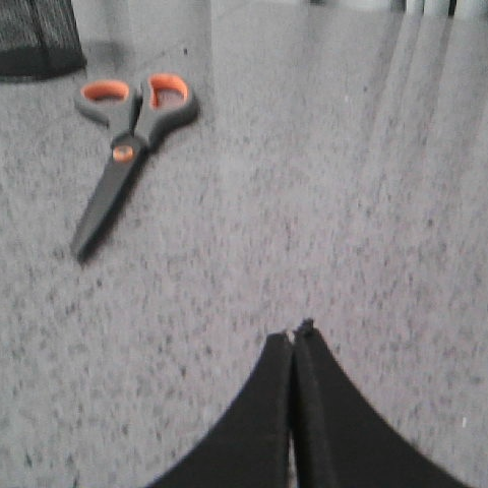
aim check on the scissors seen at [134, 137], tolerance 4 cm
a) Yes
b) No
b
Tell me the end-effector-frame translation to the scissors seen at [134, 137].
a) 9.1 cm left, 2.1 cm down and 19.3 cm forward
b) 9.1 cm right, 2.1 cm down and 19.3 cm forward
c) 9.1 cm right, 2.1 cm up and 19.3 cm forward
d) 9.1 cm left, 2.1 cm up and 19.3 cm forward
d
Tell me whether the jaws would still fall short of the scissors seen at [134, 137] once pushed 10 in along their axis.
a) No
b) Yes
a
